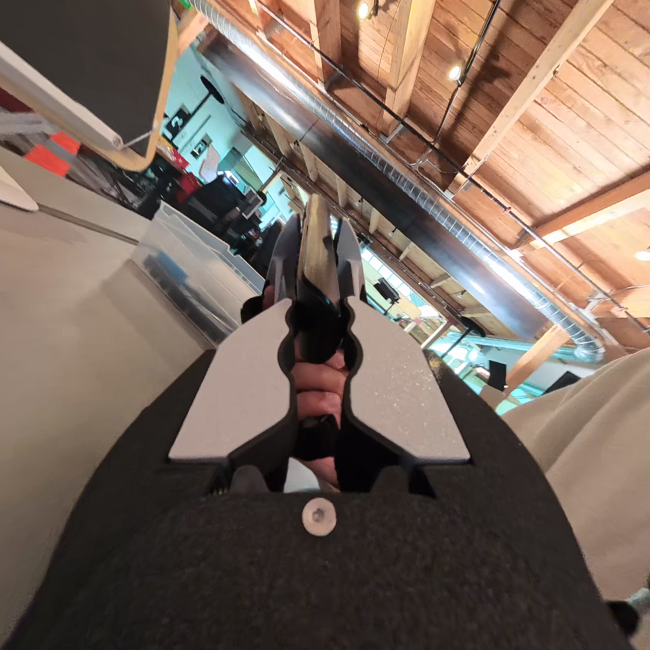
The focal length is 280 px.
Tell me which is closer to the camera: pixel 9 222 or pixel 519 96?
pixel 9 222

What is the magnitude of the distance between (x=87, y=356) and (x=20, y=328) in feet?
0.141

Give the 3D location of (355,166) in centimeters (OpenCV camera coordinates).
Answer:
(45.2, -240.7, 424.3)

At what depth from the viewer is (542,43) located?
220.7cm

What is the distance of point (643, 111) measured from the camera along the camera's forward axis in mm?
2093

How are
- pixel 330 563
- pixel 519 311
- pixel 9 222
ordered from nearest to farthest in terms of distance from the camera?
pixel 330 563 < pixel 9 222 < pixel 519 311

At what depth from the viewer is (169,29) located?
37.0 cm

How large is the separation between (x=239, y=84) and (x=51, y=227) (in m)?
5.705

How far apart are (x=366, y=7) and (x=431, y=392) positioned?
4256 millimetres

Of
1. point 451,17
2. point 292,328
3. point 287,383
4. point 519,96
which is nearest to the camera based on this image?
point 287,383

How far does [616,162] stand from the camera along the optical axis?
249.1 centimetres

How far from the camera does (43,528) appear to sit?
0.127 meters

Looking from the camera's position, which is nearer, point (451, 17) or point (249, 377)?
point (249, 377)

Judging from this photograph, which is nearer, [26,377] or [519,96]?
[26,377]

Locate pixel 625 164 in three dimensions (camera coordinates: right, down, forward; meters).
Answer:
(2.619, -1.393, 2.446)

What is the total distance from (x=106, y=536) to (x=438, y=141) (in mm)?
4838

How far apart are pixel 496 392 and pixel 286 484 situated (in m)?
2.561

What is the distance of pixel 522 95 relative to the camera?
224.2 cm

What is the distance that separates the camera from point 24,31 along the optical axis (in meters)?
0.228

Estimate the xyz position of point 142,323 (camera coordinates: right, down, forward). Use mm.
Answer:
(-210, -1, 318)

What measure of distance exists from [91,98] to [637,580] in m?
0.629

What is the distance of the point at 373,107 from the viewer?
13.142 ft

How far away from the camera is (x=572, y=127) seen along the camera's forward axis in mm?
2519
